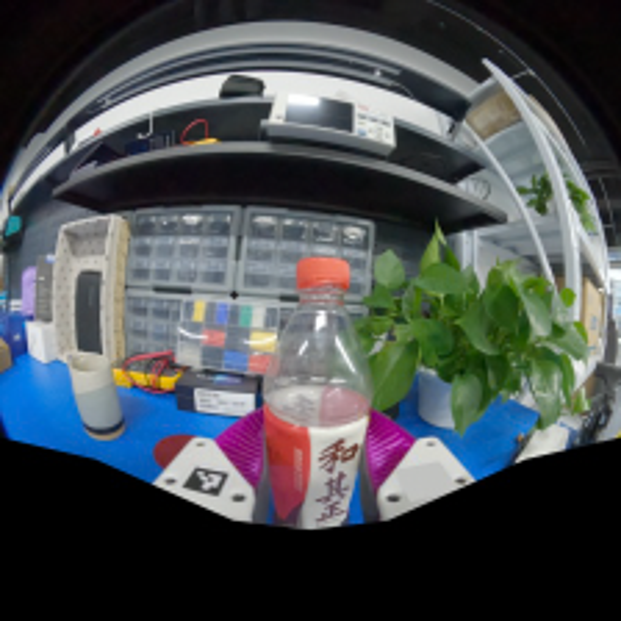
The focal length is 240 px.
Operator: Let me check the distance from the surface at x=245, y=112 to the leafy green potted plant at x=478, y=334. [centimetres] Just the number.
Robot: 61.9
Operator: Which is farther from the spot the photo was taken from, the surface at x=239, y=278 or the leafy green potted plant at x=478, y=334?
Robot: surface at x=239, y=278
Operator: From the camera, how far is the surface at x=411, y=306 in centimetres? Just the number.
Robot: 33.2
Operator: I'd like the distance from the camera to the surface at x=245, y=112. [centimetres] Just the number.
Robot: 40.5
Operator: What depth does the camera see the surface at x=336, y=159 at in centimetres? Just the number.
Robot: 34.0
Operator: Under 100 cm from the camera, the surface at x=206, y=237?
Robot: Yes.
Operator: I need to know if the surface at x=167, y=178 is closer than 70 cm to the camera.
Robot: Yes.
Operator: How far from the camera would you say the surface at x=467, y=248 is in centimetres? Just the number.
Robot: 72.0
